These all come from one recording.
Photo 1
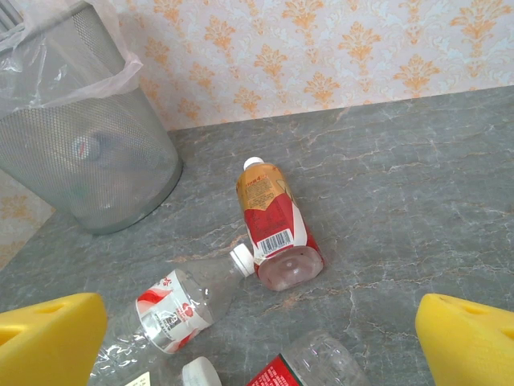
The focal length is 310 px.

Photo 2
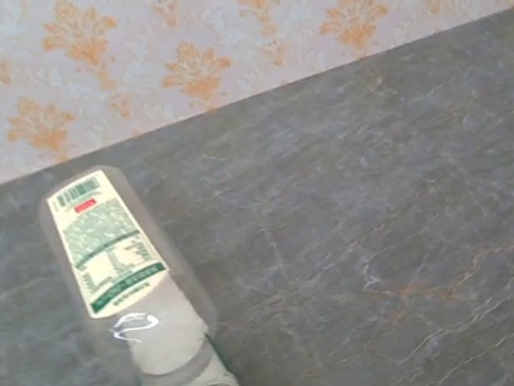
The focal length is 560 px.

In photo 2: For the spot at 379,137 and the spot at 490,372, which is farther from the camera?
spot at 379,137
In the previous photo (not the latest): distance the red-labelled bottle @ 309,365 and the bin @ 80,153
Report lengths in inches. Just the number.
14.6
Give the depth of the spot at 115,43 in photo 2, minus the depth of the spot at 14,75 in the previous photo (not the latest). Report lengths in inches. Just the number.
6.2
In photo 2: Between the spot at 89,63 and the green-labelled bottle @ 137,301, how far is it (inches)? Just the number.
10.7
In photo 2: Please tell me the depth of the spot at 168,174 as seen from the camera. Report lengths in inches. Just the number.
18.1
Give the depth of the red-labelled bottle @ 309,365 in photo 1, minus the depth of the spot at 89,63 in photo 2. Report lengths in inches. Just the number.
-10.5
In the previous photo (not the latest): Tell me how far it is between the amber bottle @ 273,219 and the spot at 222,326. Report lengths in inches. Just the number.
4.9
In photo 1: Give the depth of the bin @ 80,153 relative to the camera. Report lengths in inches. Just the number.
16.0
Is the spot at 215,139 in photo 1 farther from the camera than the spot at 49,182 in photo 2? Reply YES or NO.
YES
